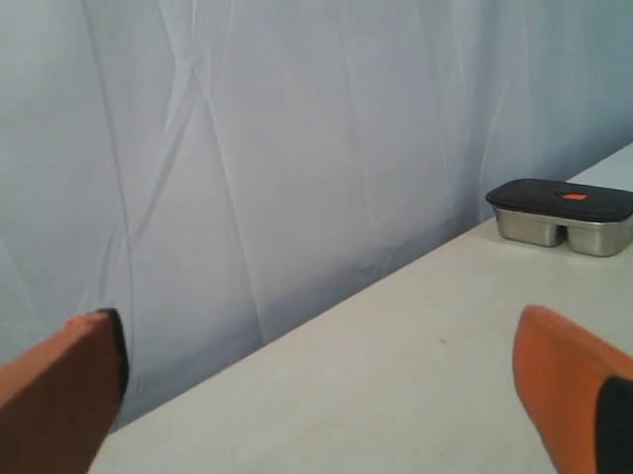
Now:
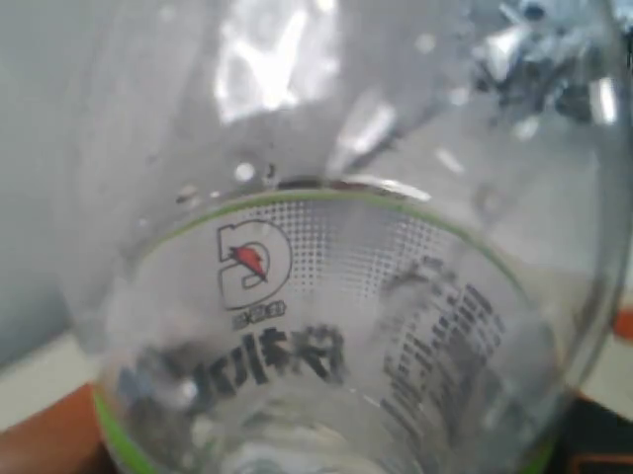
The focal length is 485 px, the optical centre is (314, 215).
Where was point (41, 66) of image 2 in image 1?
[316, 88]
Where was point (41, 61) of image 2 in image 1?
[316, 84]
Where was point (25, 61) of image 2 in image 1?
[306, 85]
